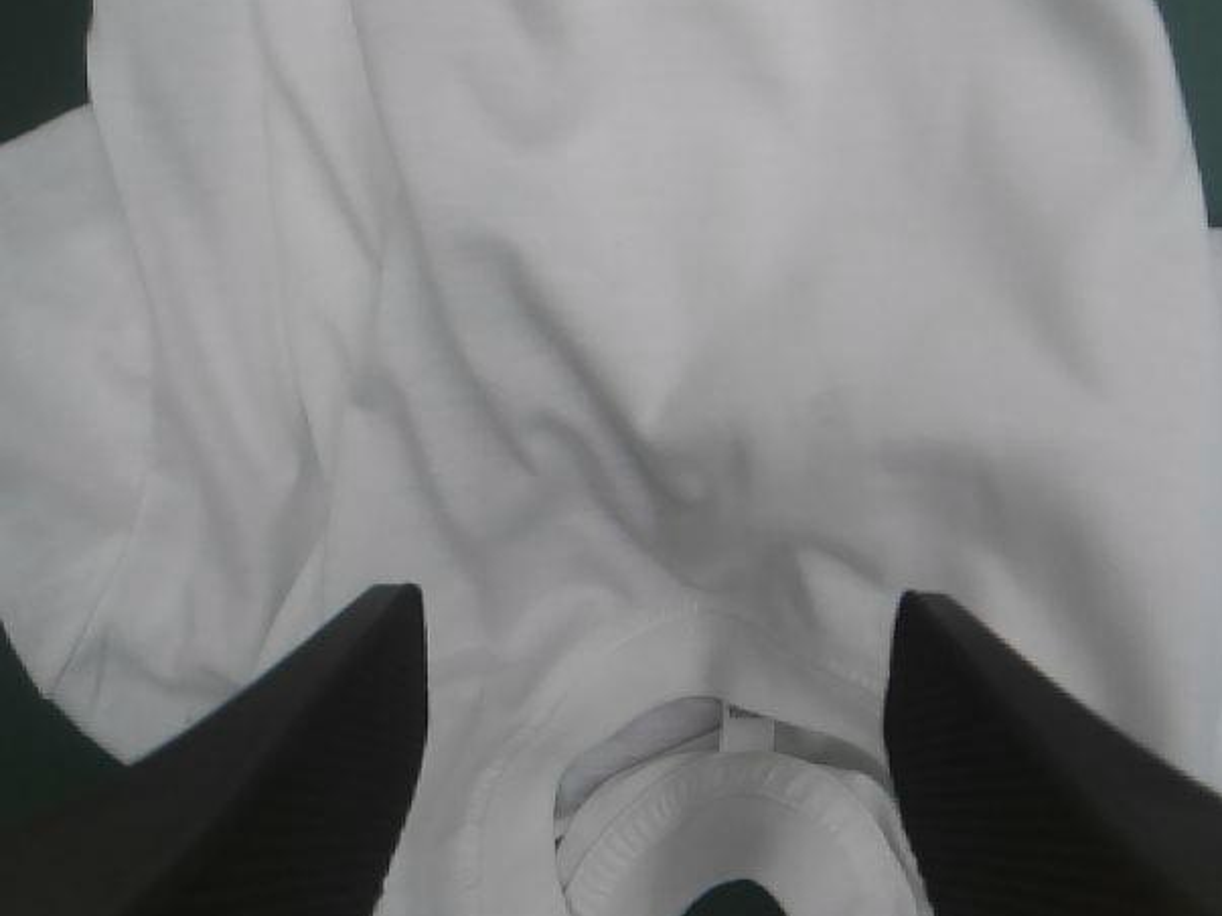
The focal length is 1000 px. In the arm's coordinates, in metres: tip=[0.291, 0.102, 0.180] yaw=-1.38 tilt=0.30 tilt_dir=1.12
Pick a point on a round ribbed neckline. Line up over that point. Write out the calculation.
Round ribbed neckline: pixel (611, 675)
Spot straight below the gripper: (757, 474)
Gap right in the picture ≈ -0.031 m
Gap up in the picture ≈ -0.051 m
Picture right, in the arm's axes = (cos(yaw), sin(yaw)) = (cos(-1.38), sin(-1.38)) = (0.190, -0.982)
Picture up, in the arm's axes = (-sin(yaw), cos(yaw)) = (0.982, 0.190)
Move = gap right × picture right + gap up × picture up = -0.031 × (0.190, -0.982) + (-0.051) × (0.982, 0.190) = (-0.056, 0.021) m
Goal = tip + move = (0.291, 0.102) + (-0.056, 0.021) = (0.235, 0.123) m
Length of the move = √((-0.056)² + 0.021²) = 0.060 m
Lined up before the move (within 0.02 m)? 0.060 ≥ 0.02, so no
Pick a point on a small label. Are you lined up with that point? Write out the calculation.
Small label: pixel (748, 720)
Spot straight below the gripper: (757, 474)
Gap right in the picture ≈ 0.000 m
Gap up in the picture ≈ -0.060 m
Picture right, in the arm's axes = (cos(yaw), sin(yaw)) = (cos(-1.38), sin(-1.38)) = (0.190, -0.982)
Picture up, in the arm's axes = (-sin(yaw), cos(yaw)) = (0.982, 0.190)
Move = gap right × picture right + gap up × picture up = 0.000 × (0.190, -0.982) + (-0.060) × (0.982, 0.190) = (-0.059, -0.011) m
Goal = tip + move = (0.291, 0.102) + (-0.059, -0.011) = (0.232, 0.091) m
Length of the move = √((-0.059)² + (-0.011)²) = 0.060 m
Lined up (within 0.02 m)? 0.060 ≥ 0.02, so no
